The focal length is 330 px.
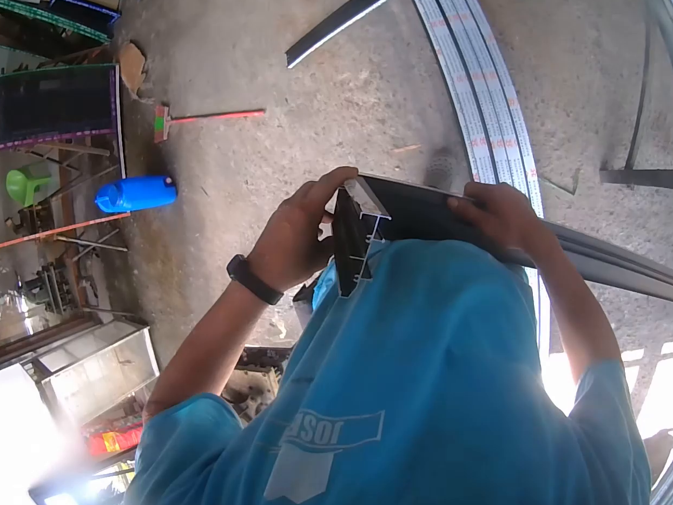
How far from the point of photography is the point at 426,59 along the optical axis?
1199mm

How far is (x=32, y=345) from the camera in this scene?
1734 millimetres

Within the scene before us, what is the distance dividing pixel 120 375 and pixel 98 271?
3.058ft

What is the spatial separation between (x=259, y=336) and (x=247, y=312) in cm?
153.0

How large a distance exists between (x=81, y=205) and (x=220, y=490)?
3.002 meters

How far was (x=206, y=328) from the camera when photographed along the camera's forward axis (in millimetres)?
350

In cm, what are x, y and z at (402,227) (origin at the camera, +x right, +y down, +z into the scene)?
(29.1, -10.8, 144.1)

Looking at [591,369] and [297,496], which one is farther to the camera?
[591,369]

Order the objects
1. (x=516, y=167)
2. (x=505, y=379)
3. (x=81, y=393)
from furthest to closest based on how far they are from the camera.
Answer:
1. (x=81, y=393)
2. (x=516, y=167)
3. (x=505, y=379)

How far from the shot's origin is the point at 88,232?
87.69 inches

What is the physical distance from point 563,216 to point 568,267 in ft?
3.507

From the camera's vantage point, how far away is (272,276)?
0.345 metres

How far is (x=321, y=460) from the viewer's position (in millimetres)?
182

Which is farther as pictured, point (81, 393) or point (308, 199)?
point (81, 393)

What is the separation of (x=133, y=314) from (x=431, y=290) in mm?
2641

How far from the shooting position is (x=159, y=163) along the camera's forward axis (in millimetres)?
1826

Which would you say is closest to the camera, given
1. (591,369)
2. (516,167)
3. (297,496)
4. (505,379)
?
(297,496)

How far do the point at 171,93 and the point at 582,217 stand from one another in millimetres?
2271

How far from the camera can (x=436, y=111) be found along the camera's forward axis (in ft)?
4.032

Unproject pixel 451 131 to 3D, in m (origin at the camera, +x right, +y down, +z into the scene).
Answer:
(0.465, -0.476, 1.210)

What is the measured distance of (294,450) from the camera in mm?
187

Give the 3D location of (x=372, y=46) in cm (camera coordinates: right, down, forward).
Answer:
(18.1, -91.0, 127.3)

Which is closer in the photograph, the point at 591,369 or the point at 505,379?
the point at 505,379
